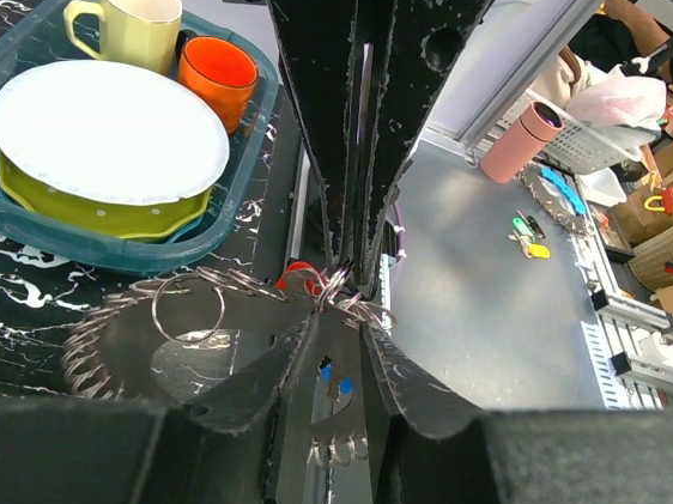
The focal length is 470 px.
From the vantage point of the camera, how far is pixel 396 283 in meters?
0.590

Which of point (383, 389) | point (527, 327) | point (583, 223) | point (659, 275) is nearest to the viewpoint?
point (383, 389)

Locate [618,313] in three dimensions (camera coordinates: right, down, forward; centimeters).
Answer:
(45.6, 9.9, 74.1)

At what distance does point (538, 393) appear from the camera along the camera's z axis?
58.7cm

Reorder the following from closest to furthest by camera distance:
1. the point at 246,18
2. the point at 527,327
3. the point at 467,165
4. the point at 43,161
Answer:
the point at 43,161 → the point at 527,327 → the point at 246,18 → the point at 467,165

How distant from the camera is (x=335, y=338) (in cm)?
15.3

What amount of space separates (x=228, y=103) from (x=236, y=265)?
0.191 m

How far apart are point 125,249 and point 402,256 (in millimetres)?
353

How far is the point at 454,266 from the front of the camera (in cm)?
65.6

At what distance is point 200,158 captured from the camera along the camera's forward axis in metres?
0.471

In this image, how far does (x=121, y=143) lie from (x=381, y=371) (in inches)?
17.00

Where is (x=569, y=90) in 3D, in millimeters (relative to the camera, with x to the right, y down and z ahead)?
(440, -305, 878)

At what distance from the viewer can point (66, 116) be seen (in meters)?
0.439

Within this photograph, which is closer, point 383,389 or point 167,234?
point 383,389

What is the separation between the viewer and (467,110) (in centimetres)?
81.4

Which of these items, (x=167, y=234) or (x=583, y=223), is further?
(x=583, y=223)

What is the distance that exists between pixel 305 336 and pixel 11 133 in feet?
1.325

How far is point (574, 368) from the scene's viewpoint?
64.2 cm

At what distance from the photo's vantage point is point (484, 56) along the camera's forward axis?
73.6 cm

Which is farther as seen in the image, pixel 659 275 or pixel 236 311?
pixel 659 275

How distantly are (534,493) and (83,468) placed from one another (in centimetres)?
3.2

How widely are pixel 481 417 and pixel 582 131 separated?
1006 mm

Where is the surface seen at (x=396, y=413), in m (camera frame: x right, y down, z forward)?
(0.009, 0.024, 0.070)
